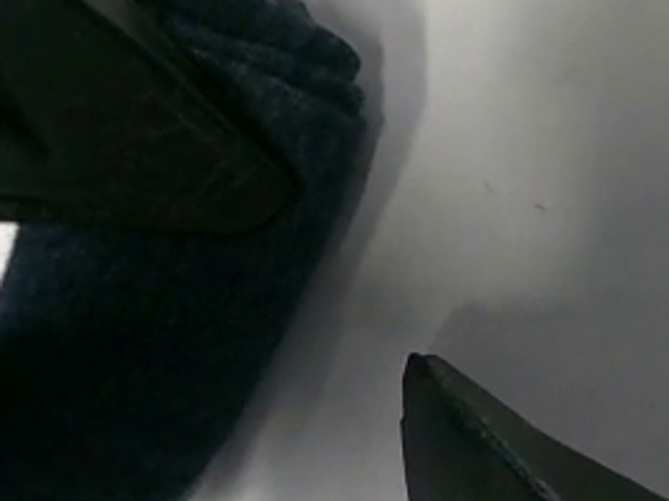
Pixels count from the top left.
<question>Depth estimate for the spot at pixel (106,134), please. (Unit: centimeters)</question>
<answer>It's about 13.2 centimeters away.</answer>
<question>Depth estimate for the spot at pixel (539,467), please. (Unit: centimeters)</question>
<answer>It's about 10.0 centimeters away.</answer>
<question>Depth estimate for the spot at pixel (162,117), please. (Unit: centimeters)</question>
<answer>It's about 13.1 centimeters away.</answer>
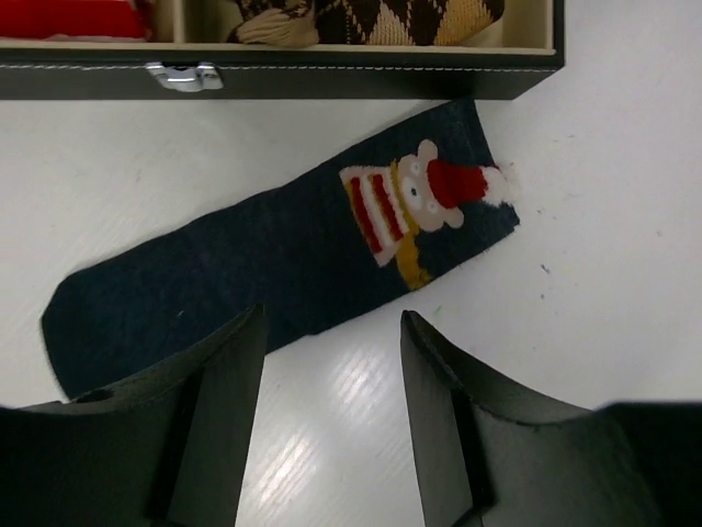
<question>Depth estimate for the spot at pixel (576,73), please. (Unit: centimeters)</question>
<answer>It's about 24.1 centimeters away.</answer>
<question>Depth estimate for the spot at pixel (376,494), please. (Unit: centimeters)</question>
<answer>It's about 24.5 centimeters away.</answer>
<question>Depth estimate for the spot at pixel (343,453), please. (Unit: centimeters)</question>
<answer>It's about 24.2 centimeters away.</answer>
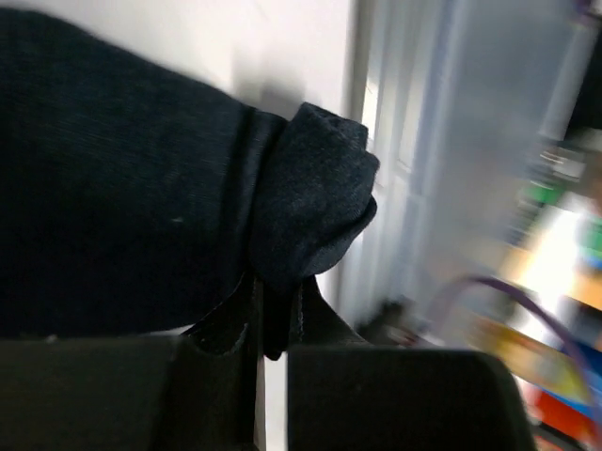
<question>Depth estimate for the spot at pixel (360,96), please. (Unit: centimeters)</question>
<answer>It's about 17.0 centimeters away.</answer>
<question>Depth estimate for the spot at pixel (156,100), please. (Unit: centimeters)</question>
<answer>It's about 9.8 centimeters away.</answer>
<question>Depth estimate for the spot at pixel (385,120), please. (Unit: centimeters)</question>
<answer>It's about 19.1 centimeters away.</answer>
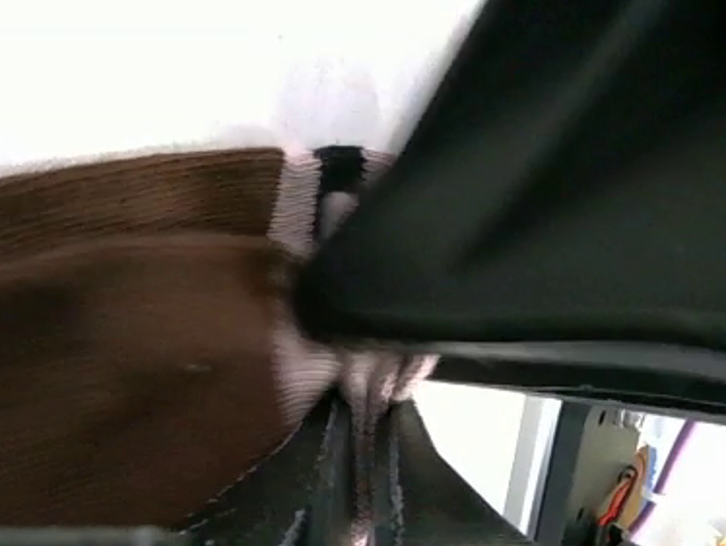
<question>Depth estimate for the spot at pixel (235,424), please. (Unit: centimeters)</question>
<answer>It's about 12.2 centimeters away.</answer>
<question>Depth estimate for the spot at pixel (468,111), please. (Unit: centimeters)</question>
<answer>It's about 10.8 centimeters away.</answer>
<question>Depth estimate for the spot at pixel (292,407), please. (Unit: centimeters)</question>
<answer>It's about 12.9 centimeters away.</answer>
